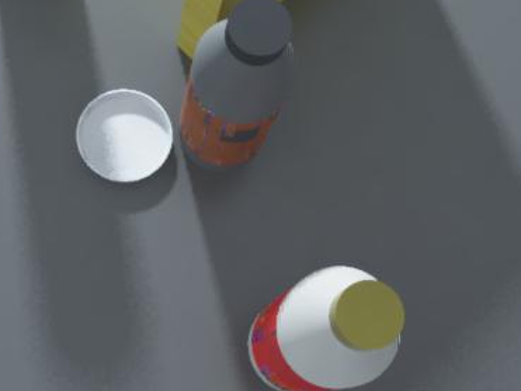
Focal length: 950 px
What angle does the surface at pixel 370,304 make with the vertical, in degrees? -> about 90°
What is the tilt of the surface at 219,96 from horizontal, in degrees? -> about 69°
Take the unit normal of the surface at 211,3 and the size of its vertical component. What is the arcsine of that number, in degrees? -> about 0°
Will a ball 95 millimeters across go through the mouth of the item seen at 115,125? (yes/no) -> no
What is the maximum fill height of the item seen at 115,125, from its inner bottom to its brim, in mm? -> about 7 millimeters
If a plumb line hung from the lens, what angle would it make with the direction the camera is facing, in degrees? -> about 16°
